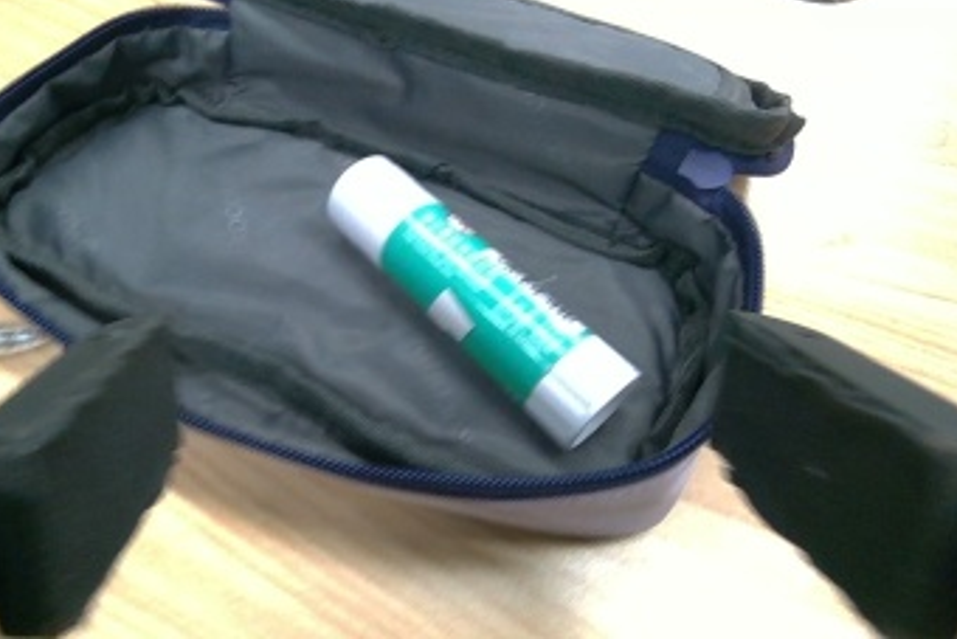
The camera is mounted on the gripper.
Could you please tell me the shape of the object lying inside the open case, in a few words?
A cylinder
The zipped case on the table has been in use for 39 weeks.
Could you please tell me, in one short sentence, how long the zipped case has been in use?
The zipped case has been in use for 39 weeks.
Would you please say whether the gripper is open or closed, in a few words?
It is open
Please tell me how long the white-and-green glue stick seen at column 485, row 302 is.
9.9 cm
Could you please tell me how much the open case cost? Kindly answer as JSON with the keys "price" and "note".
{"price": null, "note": "The price can't be told from the photo."}
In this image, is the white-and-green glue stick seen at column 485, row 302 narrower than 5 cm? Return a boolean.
true
